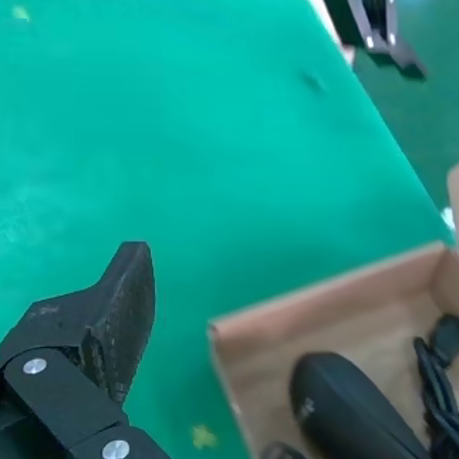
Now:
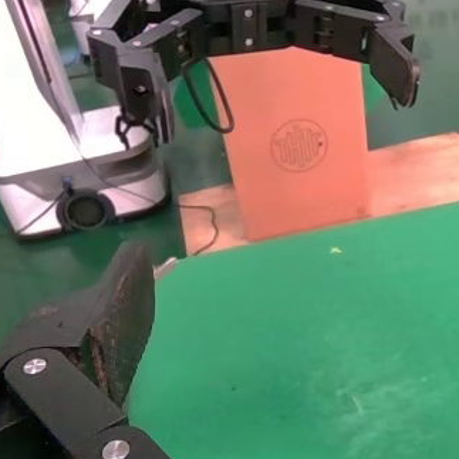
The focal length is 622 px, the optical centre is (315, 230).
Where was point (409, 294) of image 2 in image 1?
[107, 78]
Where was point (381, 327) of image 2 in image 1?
[55, 115]
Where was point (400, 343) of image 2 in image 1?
[74, 137]
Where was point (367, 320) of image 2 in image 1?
[38, 105]
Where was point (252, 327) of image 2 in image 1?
out of view
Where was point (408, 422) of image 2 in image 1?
[54, 237]
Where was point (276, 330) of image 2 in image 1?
out of view
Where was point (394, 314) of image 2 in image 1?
[78, 101]
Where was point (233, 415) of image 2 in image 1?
out of view
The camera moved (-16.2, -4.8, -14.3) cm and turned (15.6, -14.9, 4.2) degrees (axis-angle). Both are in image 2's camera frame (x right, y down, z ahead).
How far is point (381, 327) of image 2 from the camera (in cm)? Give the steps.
Match in image 1: (55, 115)
Lens distortion: small
Corrected for the turn = (55, 115) rotated by (-15.6, 14.9, -4.2) degrees = (231, 301)
Disparity in x = 231 - 381 = -150 px
Pixels from centre = 231 - 315 = -84 px
Depth = (focal length × move right - pixels from centre × move ahead) / disparity = (622 × (-16.2) - (-84) × (-14.3)) / (-150) = (-10076.4 - 1201.2) / (-150) = -11277.6 / (-150) = 75.2 cm
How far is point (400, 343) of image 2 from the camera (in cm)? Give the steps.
Match in image 1: (74, 137)
Lens distortion: small
Corrected for the turn = (74, 137) rotated by (-15.6, 14.9, -4.2) degrees = (248, 320)
Disparity in x = 248 - 400 = -152 px
Pixels from centre = 248 - 315 = -67 px
Depth = (focal length × move right - pixels from centre × move ahead) / disparity = (622 × (-16.2) - (-67) × (-14.3)) / (-152) = (-10076.4 - 958.1) / (-152) = -11034.5 / (-152) = 72.6 cm
